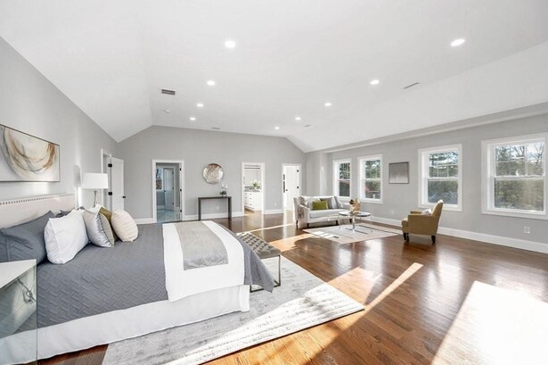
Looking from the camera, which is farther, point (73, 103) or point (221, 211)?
point (221, 211)

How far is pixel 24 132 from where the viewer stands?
2.23m

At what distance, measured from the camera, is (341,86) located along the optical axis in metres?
4.27

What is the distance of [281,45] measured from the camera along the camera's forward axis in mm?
2964

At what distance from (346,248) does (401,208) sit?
3.07 m

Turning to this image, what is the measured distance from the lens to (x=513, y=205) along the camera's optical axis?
4.54 meters

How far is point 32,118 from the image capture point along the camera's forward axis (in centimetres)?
239

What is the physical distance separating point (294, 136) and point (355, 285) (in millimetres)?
6641

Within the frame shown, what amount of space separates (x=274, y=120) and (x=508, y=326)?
591cm

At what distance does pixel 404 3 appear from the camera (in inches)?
88.7

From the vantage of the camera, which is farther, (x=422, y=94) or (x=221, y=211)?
(x=221, y=211)

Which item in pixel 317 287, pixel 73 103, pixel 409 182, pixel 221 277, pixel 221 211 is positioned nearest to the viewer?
pixel 221 277

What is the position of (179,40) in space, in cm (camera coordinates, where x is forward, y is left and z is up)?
(284, 113, 170)

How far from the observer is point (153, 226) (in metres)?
3.32

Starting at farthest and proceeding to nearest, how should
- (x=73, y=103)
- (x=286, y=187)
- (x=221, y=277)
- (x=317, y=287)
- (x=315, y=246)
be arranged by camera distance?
(x=286, y=187), (x=315, y=246), (x=73, y=103), (x=317, y=287), (x=221, y=277)

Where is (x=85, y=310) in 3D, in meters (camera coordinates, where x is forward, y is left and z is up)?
(1.79, 1.44, -0.97)

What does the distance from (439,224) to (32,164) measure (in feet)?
23.9

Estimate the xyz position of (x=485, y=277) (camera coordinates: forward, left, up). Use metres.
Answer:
(3.13, -2.77, -1.24)

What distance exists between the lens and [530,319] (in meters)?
2.21

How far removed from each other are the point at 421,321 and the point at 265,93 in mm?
4154

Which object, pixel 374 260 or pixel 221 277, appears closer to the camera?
pixel 221 277

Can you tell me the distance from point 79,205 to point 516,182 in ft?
25.2

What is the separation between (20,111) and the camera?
2193 millimetres
